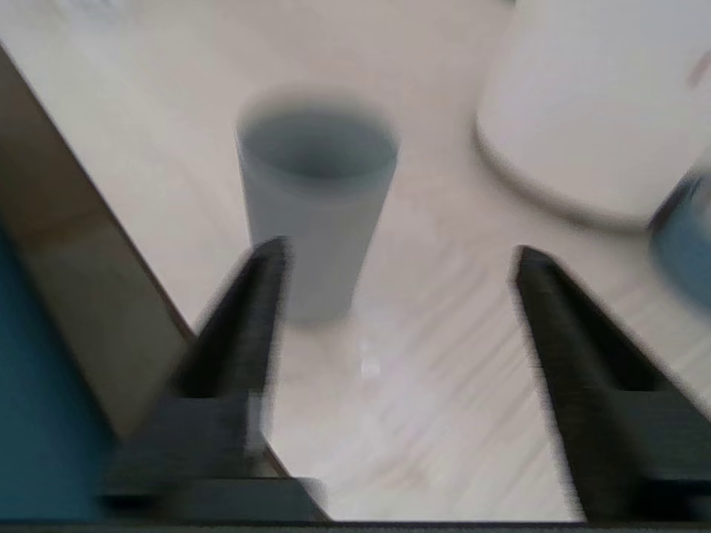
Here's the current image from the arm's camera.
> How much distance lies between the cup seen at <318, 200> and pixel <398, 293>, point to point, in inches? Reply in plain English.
Approximately 5.1 inches.
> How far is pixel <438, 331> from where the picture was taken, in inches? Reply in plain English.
Close to 11.9 inches.
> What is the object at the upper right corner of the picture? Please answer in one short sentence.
It is a white, rounded object, only part of which is in view.
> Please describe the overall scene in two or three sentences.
A gripper with two dark fingers is positioned over a pale surface with faint streaks. A grey, tapered cup stands near the left finger, while a white rounded object and part of a blue object appear towards the right. A brown edge and a dark teal area are visible on the left, and the image is somewhat blurry.
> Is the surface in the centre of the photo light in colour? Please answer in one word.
Yes
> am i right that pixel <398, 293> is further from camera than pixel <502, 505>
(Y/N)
Y
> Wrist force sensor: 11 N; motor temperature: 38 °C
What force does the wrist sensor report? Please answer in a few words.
11 N
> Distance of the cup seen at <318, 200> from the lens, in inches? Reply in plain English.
It's about 8.1 inches away.
